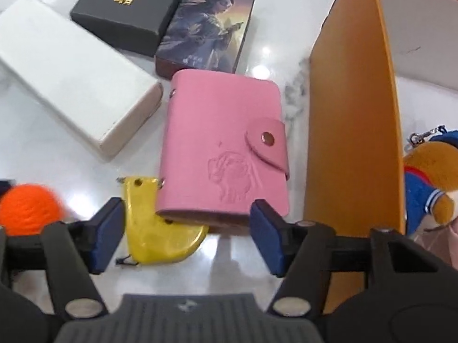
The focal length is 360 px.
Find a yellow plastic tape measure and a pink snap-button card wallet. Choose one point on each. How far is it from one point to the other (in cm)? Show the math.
Yellow plastic tape measure: at (159, 231), depth ≈ 20.3 cm
Pink snap-button card wallet: at (223, 148), depth ≈ 20.9 cm
Gap in the image plane ≈ 6.2 cm
Depth gap = 20.9 - 20.3 = 0.6 cm
Straight-line distance = √(gap in the image plane² + depth gap²) = √(6.2² + 0.6²) = 6.2 cm
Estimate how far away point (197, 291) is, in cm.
20.7
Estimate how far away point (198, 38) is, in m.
0.26
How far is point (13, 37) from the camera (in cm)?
24.9
